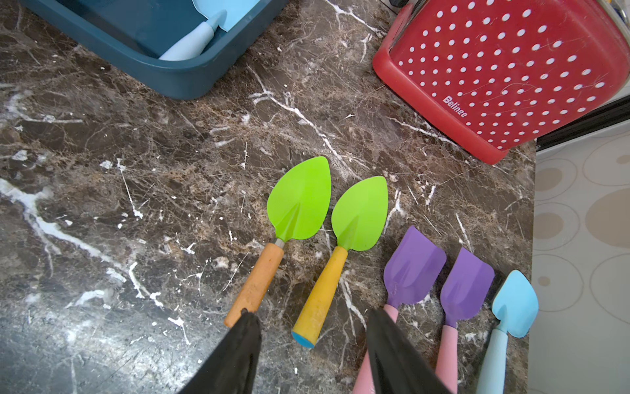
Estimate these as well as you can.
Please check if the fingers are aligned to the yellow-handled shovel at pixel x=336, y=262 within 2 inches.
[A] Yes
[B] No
B
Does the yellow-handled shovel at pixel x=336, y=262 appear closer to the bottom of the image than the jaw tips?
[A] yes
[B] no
B
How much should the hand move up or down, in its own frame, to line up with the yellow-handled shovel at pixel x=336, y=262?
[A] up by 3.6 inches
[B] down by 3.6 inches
B
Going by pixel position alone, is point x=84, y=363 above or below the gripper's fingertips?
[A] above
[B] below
B
